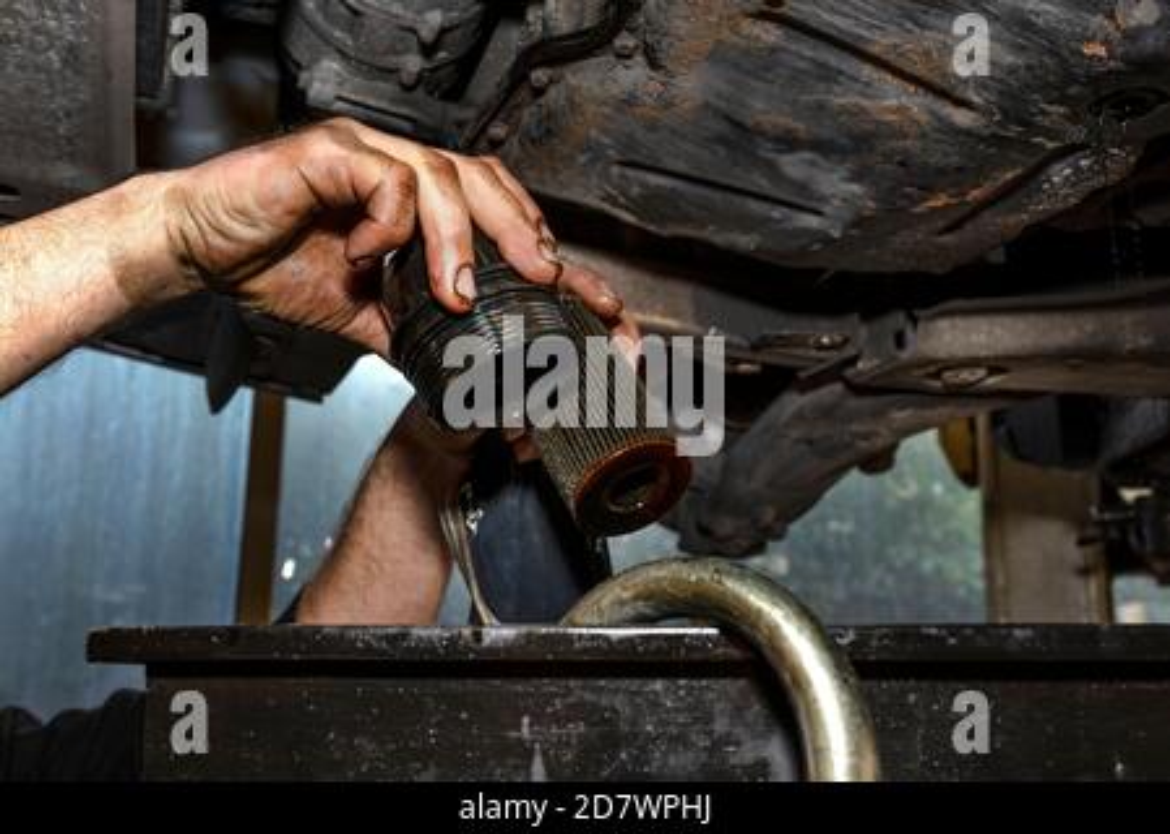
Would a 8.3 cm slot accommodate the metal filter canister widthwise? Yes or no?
yes
